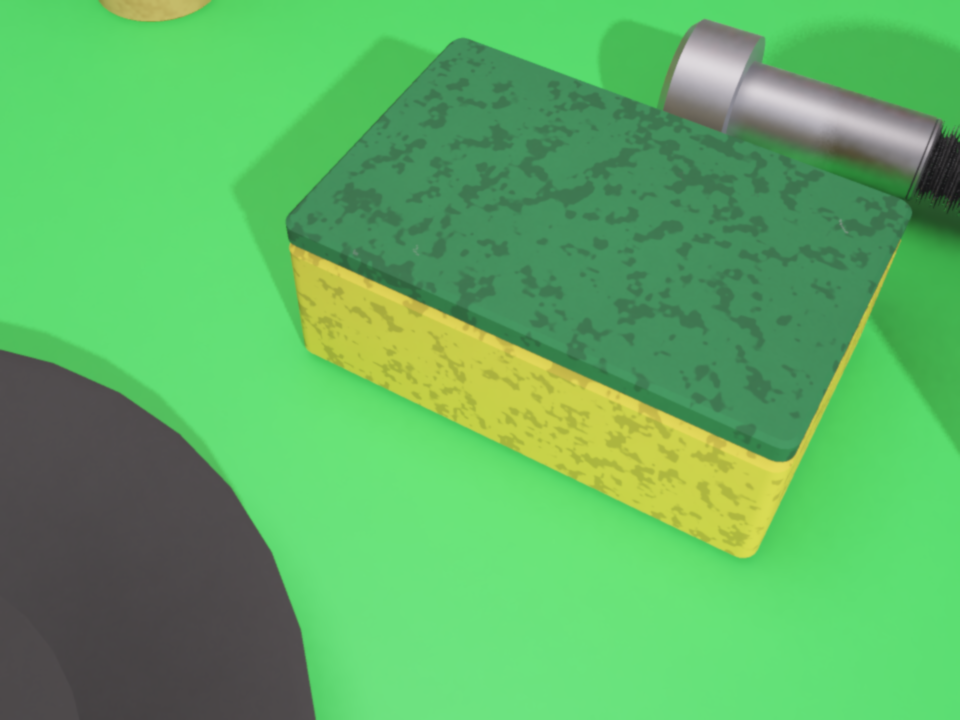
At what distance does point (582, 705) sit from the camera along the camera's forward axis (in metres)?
0.207

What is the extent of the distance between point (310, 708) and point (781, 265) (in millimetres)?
112

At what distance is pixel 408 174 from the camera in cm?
23.1

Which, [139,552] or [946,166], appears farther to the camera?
[946,166]

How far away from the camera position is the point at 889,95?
308 mm

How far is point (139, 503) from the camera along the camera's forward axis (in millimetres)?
213

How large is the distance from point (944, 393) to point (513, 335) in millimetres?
100

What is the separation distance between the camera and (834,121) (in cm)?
26.7

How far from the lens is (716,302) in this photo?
0.212 metres

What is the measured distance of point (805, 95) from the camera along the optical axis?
0.883ft

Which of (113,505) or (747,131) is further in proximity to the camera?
(747,131)

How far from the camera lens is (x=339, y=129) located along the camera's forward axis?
297 millimetres

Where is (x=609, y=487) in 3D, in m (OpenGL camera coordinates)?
(0.025, -0.024, -0.229)

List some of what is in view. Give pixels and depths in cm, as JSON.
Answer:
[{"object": "sponge", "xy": [595, 284], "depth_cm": 21.4}]

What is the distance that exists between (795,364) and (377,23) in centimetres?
17.0

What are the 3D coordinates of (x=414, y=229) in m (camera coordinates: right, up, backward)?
(-0.012, 0.024, -0.222)

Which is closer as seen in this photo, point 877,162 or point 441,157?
point 441,157

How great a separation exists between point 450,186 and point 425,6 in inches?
4.63
